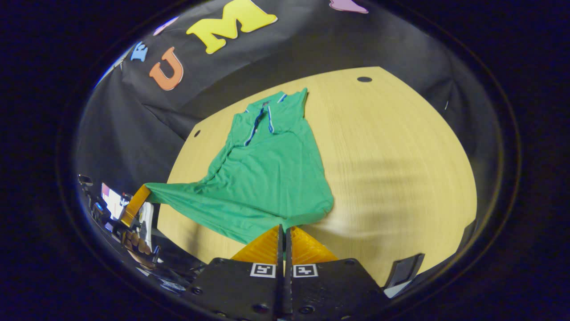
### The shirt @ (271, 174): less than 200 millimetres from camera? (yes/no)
no

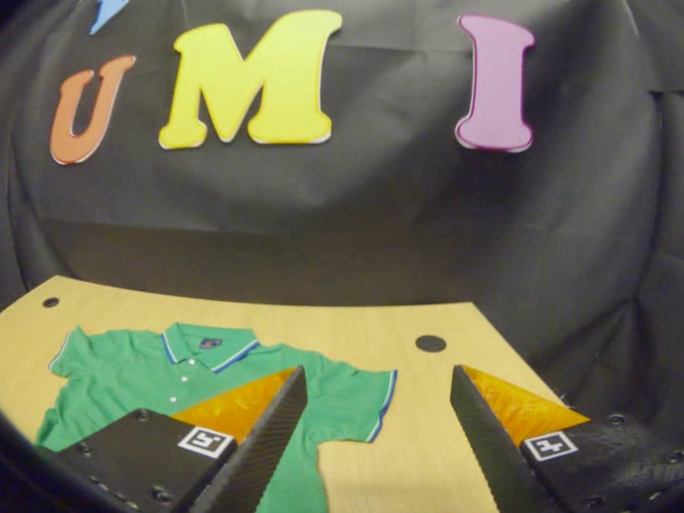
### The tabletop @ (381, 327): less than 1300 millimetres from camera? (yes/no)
yes

